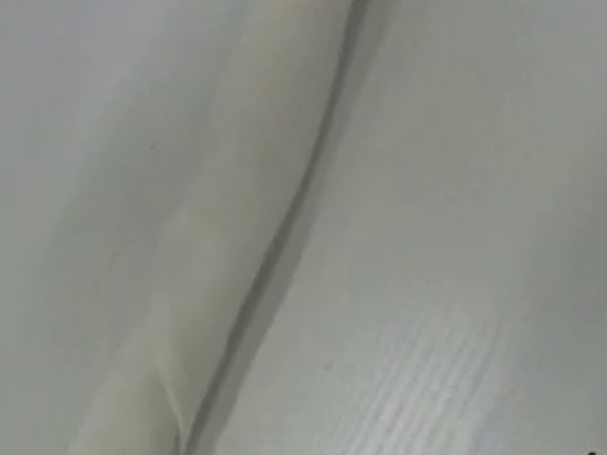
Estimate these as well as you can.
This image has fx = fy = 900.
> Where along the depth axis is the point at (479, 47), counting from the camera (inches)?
13.8 in.
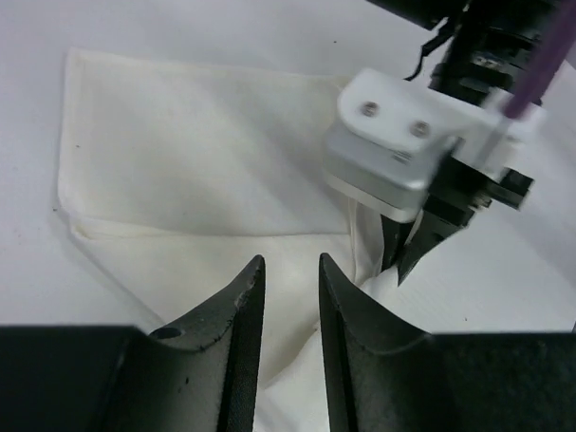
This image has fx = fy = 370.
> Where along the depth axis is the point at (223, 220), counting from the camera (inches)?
10.4 in.
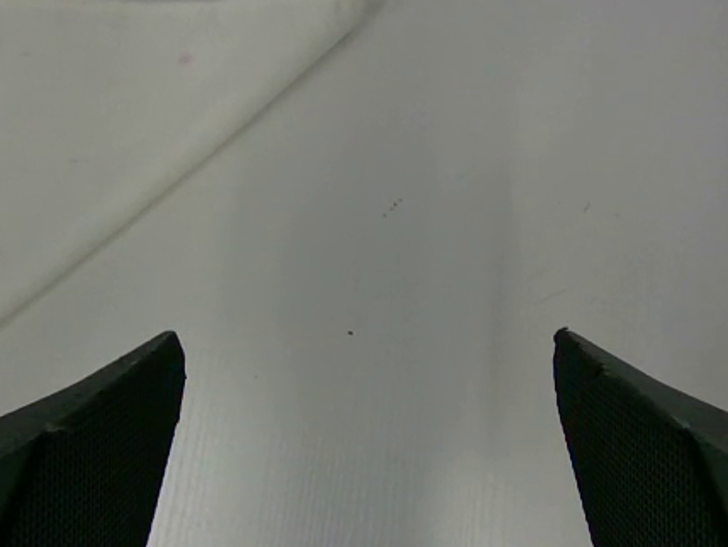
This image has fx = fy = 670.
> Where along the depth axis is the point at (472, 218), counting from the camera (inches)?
14.3 in.
